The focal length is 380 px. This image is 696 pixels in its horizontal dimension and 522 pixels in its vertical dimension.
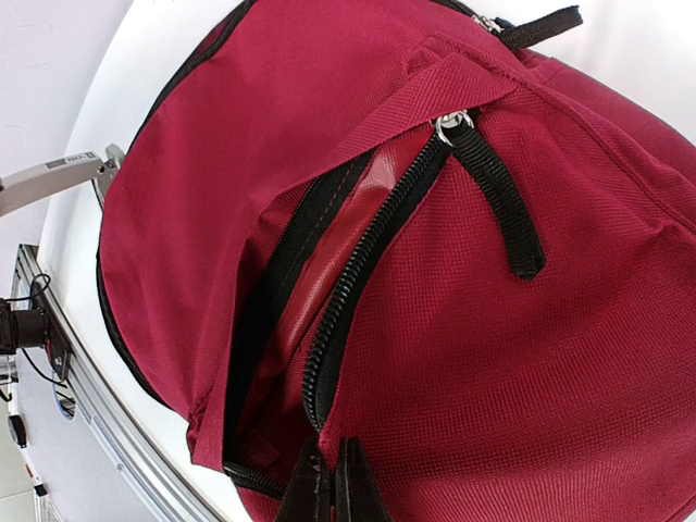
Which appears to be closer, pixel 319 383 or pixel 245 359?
pixel 319 383

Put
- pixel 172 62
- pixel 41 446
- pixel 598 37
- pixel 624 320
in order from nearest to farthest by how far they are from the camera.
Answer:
pixel 624 320
pixel 598 37
pixel 172 62
pixel 41 446

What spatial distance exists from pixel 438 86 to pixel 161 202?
0.587 ft

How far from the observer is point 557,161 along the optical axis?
0.371 feet

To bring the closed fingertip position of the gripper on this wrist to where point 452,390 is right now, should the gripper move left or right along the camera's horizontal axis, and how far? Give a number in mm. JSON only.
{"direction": "right", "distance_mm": 33}

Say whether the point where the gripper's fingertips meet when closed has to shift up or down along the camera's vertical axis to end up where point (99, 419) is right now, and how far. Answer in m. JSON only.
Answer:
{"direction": "down", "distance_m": 0.165}

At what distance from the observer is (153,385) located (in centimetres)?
19.3

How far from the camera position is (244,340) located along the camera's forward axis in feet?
0.492

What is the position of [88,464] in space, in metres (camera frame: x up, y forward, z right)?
(-0.318, 0.436, -0.394)

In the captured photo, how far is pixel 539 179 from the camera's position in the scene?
11.5 centimetres

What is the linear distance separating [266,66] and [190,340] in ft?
0.515

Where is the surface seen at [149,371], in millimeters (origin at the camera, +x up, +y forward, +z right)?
(-65, 196, -113)

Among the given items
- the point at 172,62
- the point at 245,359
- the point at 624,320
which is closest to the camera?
the point at 624,320

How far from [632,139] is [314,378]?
0.146 m

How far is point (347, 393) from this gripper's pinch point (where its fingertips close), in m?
0.022

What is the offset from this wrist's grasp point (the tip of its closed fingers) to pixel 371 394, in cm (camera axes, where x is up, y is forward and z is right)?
(1.0, 1.9, 0.7)

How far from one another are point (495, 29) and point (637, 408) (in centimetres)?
16.6

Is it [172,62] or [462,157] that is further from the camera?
[172,62]

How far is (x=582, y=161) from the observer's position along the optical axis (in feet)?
0.376

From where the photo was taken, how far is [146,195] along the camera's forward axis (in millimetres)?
224

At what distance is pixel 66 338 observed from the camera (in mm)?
460

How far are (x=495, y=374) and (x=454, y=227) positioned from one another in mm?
49

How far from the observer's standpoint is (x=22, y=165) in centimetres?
47.9

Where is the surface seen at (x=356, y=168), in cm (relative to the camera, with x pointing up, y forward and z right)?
(3.5, 13.6, 0.6)

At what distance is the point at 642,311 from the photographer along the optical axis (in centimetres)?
9.4

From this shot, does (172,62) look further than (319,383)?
Yes

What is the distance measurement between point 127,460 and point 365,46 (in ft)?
1.659
